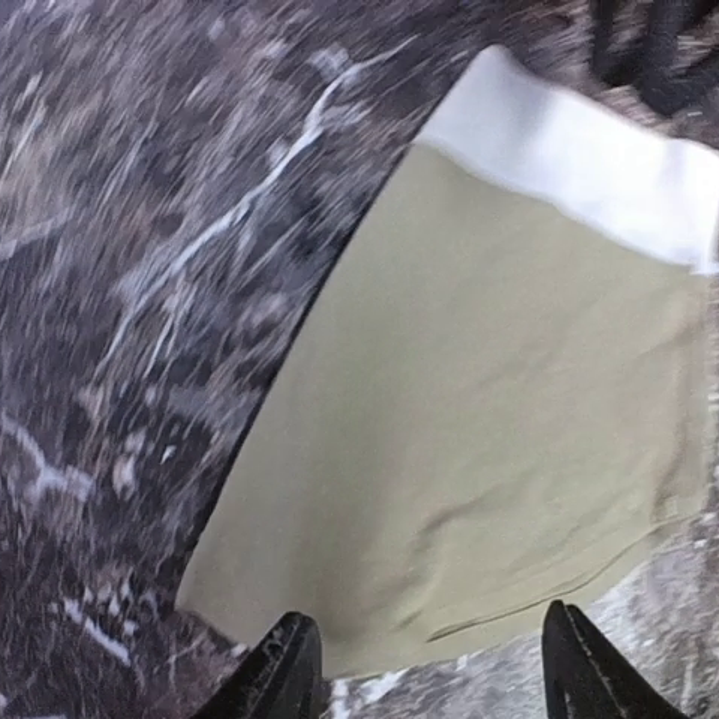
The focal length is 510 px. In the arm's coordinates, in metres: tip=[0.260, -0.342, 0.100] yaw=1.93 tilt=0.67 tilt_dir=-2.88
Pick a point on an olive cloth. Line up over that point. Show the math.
Olive cloth: at (478, 438)
Going straight down, the gripper lands at: (411, 567)
Gap right in the image ≈ 0.026 m
Gap up in the image ≈ 0.049 m
Image right, in the arm's axes = (cos(yaw), sin(yaw)) = (cos(1.93), sin(1.93)) = (-0.352, 0.936)
Image up, in the arm's axes = (-sin(yaw), cos(yaw)) = (-0.936, -0.352)
Move = gap right * image right + gap up * image up = 0.026 * (-0.352, 0.936) + 0.049 * (-0.936, -0.352) = (-0.055, 0.007) m
Goal = tip + move = (0.260, -0.342) + (-0.055, 0.007) = (0.205, -0.335) m
Distance to move = sqrt((-0.055)^2 + 0.007^2) = 0.055 m
Already lined up (within 0.02 m)? 0.055 >= 0.02, so no
